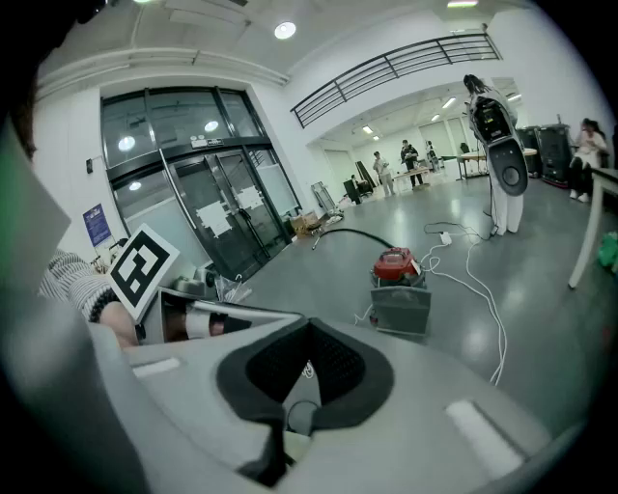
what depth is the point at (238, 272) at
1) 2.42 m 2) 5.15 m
1
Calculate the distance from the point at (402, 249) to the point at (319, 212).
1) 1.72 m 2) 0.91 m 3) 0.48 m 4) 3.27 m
4
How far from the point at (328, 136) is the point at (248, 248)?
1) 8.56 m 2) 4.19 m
2
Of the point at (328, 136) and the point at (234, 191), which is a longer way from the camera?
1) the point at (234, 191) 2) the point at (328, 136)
2
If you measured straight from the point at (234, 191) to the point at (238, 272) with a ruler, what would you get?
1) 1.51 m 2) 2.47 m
1
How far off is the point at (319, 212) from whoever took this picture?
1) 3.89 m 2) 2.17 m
1
